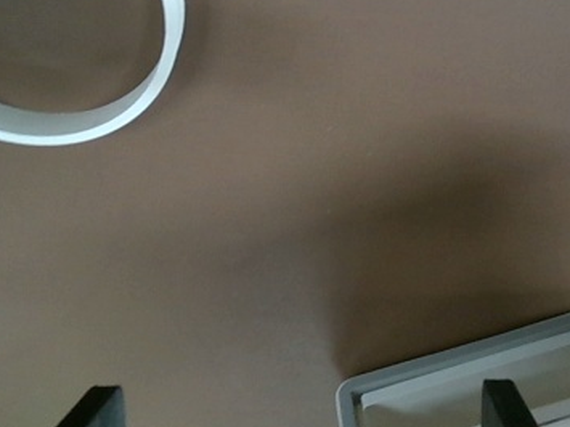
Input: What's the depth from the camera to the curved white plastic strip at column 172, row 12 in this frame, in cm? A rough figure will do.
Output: Estimated at 33 centimeters.
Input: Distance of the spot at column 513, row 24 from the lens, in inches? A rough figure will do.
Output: It's about 14 inches away.
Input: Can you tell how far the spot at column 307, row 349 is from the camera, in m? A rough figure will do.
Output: Its depth is about 0.51 meters.
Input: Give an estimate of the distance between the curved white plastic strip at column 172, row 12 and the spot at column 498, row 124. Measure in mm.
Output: I'd say 213 millimeters.
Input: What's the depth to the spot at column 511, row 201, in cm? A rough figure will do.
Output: 43 centimeters.
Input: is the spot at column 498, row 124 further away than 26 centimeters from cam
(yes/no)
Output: Yes.
